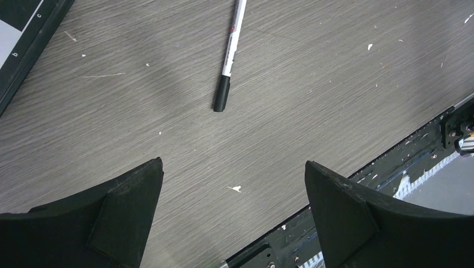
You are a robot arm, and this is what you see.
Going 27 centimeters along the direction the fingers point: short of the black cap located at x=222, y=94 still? No
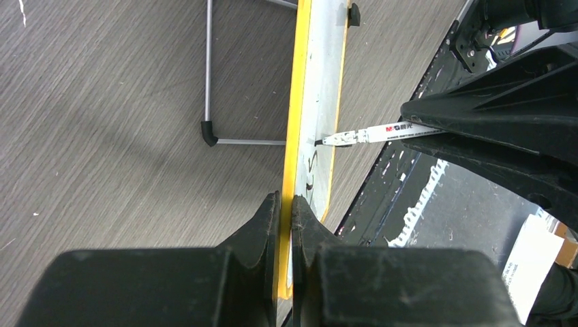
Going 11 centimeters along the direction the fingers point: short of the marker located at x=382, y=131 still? No
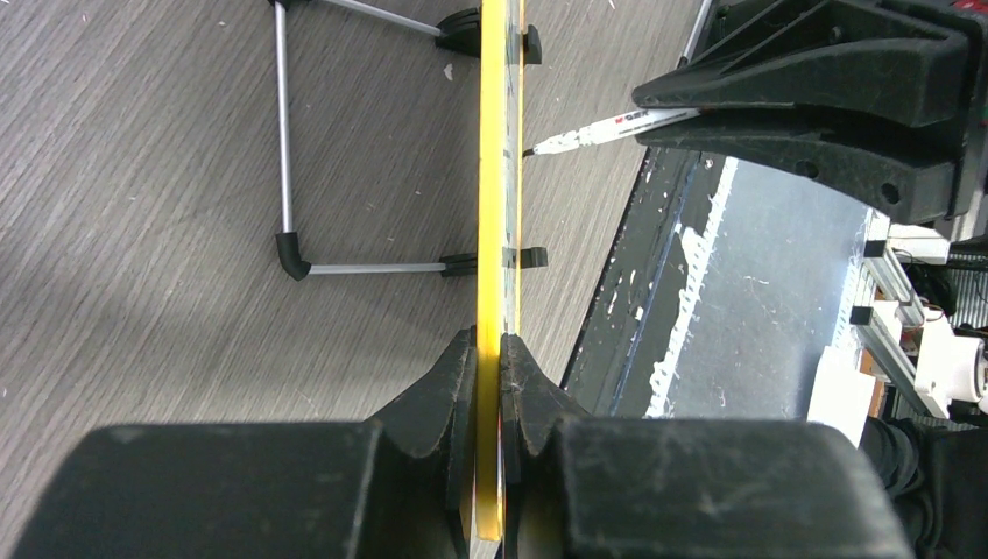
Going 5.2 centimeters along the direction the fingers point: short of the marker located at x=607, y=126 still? Yes
